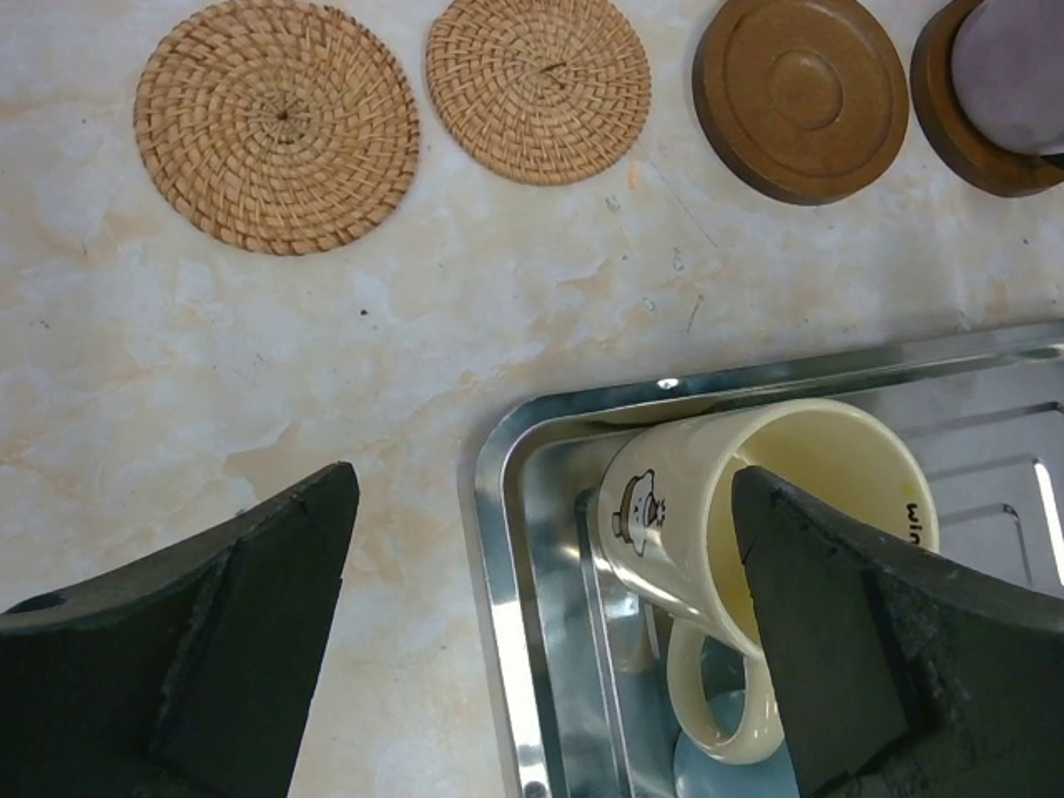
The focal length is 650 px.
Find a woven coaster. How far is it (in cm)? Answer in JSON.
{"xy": [275, 115], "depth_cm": 25.5}
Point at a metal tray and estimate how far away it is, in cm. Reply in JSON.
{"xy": [973, 398], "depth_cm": 31.6}
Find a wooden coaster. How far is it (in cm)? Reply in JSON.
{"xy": [800, 78], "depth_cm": 30.6}
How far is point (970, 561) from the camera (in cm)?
30.7
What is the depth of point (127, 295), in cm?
24.2
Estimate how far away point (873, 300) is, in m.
0.311
